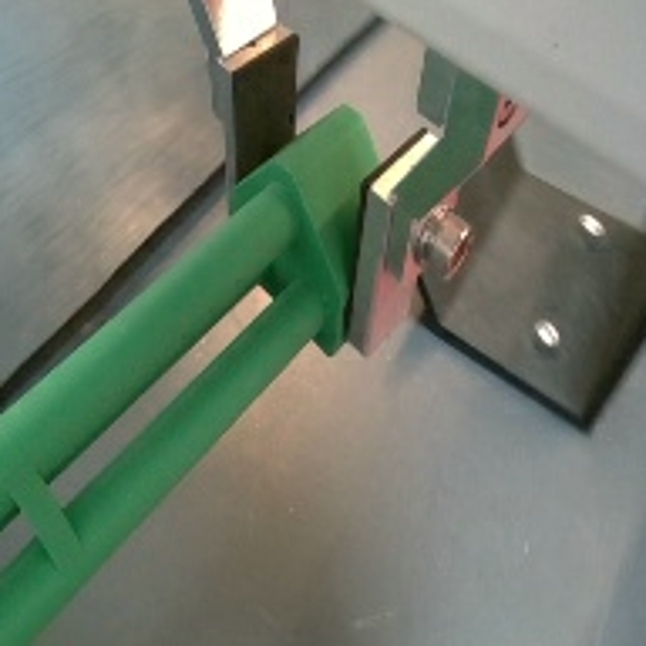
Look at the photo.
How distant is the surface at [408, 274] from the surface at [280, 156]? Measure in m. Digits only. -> 0.035
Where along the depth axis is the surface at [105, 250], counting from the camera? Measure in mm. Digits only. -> 265
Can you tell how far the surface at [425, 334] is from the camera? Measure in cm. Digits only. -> 27.4
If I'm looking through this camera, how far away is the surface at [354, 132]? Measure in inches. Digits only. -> 5.2
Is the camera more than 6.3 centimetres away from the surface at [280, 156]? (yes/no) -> Yes.
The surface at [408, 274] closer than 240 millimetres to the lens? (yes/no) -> Yes.
